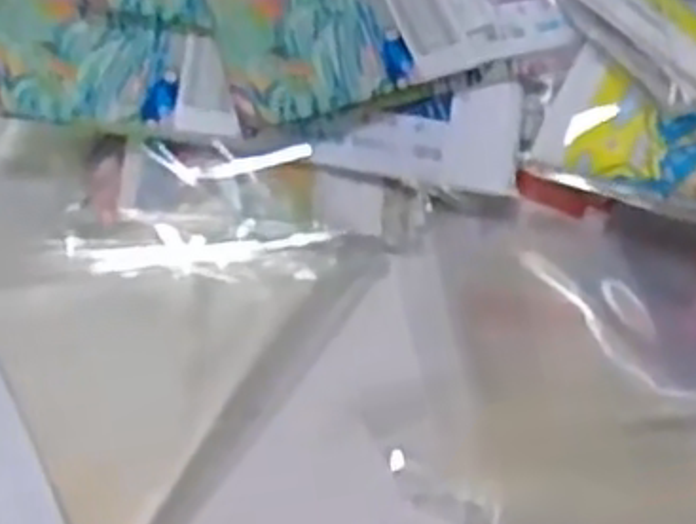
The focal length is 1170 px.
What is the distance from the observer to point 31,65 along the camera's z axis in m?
0.931

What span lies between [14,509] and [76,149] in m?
0.333

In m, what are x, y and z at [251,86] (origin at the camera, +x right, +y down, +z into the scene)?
(-0.076, -0.138, 0.909)

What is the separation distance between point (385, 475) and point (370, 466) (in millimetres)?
12

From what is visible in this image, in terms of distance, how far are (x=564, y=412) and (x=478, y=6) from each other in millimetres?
395

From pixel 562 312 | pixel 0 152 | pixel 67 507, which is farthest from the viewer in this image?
pixel 562 312

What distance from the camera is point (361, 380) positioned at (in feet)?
2.772

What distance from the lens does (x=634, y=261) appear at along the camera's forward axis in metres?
0.952

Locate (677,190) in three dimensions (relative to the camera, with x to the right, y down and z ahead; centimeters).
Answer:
(25.0, -5.4, 87.3)

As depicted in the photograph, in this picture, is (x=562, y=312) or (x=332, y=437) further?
(x=562, y=312)

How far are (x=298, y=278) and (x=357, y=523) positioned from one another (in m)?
0.202

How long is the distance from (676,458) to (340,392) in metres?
0.406

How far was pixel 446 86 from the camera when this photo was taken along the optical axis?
955 millimetres

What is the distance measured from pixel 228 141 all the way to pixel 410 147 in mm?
148

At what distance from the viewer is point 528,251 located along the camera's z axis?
1.027 meters

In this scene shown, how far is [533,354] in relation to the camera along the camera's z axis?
42.94 inches

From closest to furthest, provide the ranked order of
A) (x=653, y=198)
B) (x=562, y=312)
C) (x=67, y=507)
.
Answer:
1. (x=67, y=507)
2. (x=653, y=198)
3. (x=562, y=312)

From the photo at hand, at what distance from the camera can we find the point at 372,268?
0.906 meters

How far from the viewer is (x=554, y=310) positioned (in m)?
1.132

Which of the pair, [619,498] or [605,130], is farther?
[619,498]

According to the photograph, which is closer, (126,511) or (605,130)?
(126,511)

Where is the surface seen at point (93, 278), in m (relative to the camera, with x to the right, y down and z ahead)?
(-0.191, 0.011, 0.893)

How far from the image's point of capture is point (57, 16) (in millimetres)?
944
